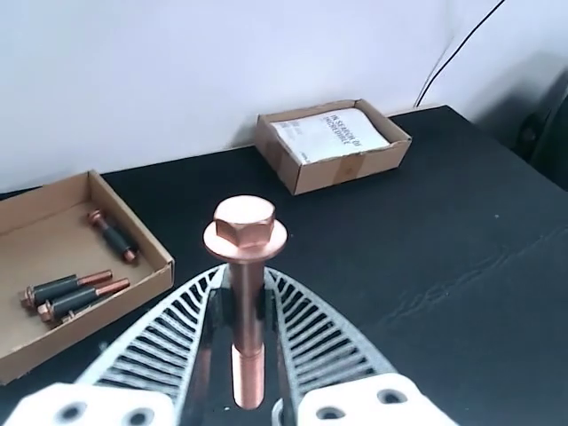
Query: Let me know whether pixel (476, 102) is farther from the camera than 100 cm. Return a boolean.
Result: false
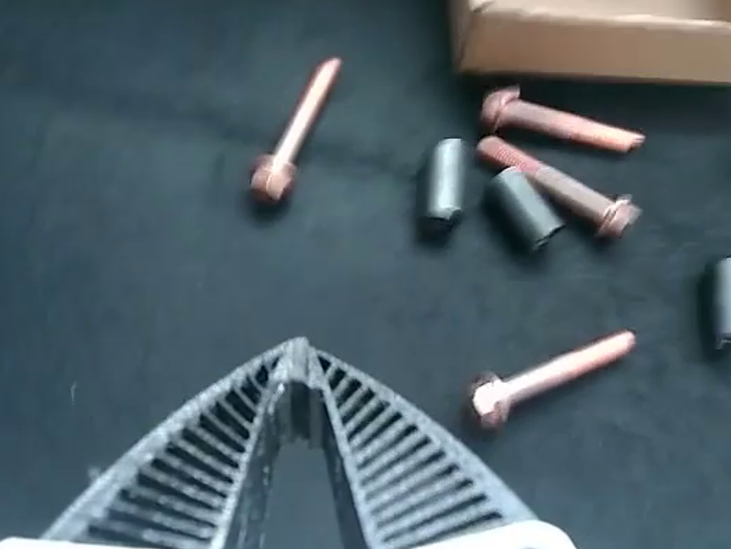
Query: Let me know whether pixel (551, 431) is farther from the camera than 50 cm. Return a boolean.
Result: false
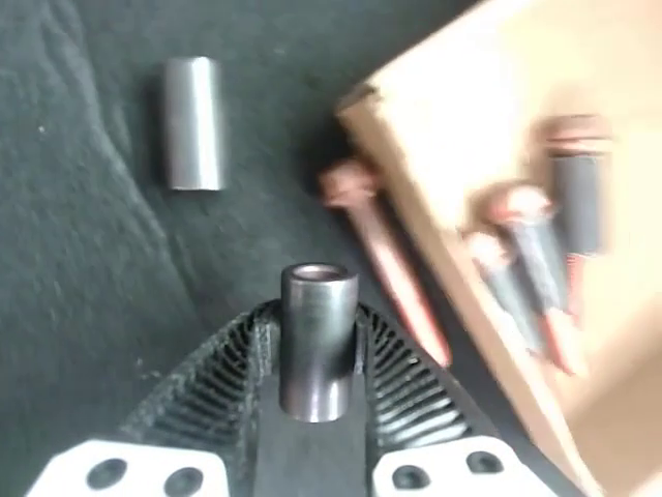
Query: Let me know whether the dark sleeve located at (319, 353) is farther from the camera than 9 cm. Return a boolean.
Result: true
